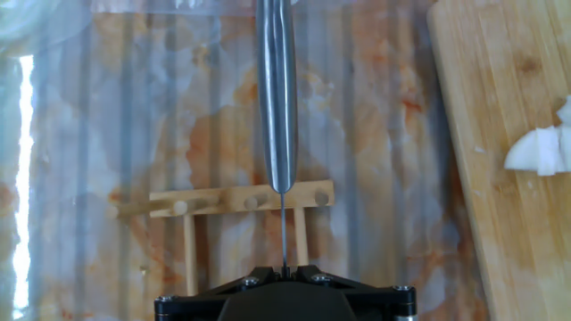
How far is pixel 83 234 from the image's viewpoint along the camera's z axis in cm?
36.0

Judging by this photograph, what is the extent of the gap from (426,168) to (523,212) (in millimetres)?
81

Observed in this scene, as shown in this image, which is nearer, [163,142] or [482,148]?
[482,148]

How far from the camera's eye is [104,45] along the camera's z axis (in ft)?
1.216

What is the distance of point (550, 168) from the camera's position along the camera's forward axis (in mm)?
311

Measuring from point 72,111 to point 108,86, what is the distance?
0.040 metres

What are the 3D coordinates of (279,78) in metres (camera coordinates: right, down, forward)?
(-0.004, -0.036, 0.162)

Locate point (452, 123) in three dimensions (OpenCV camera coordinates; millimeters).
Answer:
(135, -36, 335)

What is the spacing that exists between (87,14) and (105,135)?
0.114m

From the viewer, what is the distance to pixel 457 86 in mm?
333

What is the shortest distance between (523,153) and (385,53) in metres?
0.138

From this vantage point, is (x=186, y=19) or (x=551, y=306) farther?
(x=186, y=19)

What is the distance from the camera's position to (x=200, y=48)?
365 mm

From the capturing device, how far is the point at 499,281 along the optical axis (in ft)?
1.053

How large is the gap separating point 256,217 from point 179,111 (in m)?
0.117

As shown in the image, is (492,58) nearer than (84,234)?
Yes

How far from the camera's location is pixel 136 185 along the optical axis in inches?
14.19

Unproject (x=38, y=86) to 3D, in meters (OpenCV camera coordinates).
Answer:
(-0.231, -0.073, 0.372)

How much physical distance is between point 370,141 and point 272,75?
8.07 inches

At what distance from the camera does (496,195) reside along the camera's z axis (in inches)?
12.79

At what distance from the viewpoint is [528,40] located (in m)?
0.332
